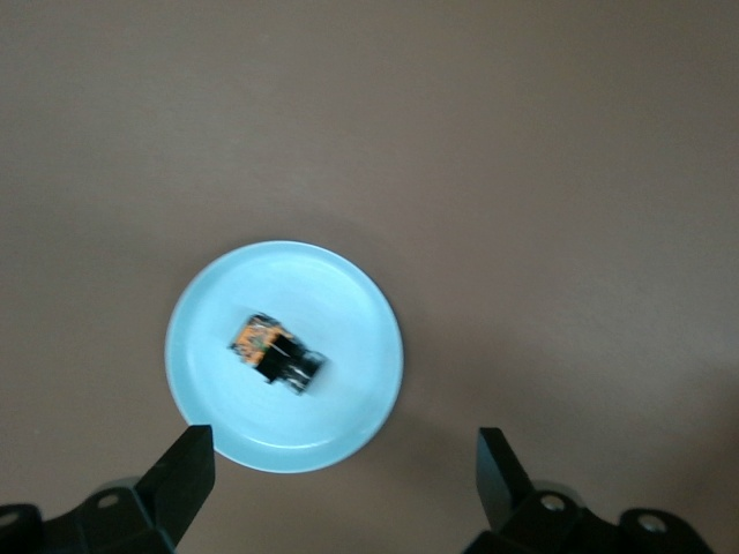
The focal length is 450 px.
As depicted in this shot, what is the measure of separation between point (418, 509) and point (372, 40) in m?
0.390

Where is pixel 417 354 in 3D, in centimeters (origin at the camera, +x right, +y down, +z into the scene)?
(3.7, 6.0, 37.1)

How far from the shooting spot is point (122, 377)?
1.228ft

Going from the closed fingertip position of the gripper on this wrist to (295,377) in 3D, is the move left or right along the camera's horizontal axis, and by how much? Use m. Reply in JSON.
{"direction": "left", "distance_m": 0.049}

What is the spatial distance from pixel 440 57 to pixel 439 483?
13.83 inches

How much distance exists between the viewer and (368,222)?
0.365 meters

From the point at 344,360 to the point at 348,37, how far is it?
261 millimetres

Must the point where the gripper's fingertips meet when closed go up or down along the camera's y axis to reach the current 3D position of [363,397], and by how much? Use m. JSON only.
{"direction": "down", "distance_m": 0.033}

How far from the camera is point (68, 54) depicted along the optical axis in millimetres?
360

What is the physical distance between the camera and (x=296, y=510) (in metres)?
0.379

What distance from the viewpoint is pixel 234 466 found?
14.87 inches

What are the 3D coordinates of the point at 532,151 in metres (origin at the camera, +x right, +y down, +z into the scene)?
(0.129, -0.105, 0.360)

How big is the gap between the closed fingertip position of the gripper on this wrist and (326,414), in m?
0.214

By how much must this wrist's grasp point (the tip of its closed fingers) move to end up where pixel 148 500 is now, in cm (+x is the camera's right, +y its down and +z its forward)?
(-4.7, -0.7, -5.2)

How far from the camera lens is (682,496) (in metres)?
0.375

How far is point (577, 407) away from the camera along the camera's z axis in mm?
372

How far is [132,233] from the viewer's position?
1.206 feet

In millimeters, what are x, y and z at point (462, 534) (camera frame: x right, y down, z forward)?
(76, 216, 379)

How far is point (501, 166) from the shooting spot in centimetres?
36.1

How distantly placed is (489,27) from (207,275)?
0.986ft

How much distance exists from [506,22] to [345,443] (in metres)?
0.363

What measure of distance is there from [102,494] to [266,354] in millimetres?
235
